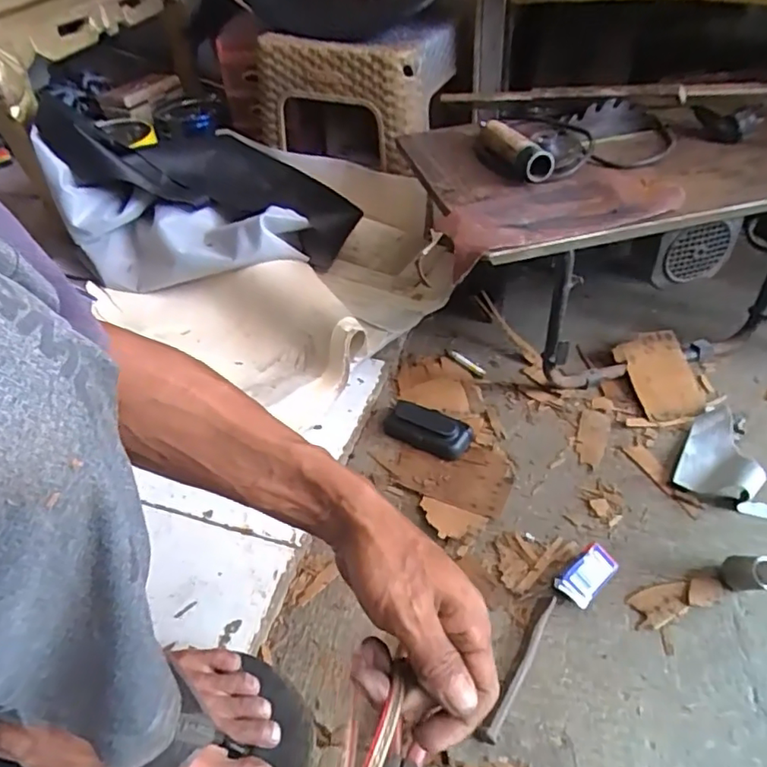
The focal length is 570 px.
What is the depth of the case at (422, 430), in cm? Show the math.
Edges: (387, 412), (468, 447)
Real span ≈ 10.7 cm
Apparent span = √((468 − 387)² + (447 − 412)²) = 88 px
Distance from the camera = focal length × real span / apparent span = 570 × 10.7 / 88 = 69.3 cm
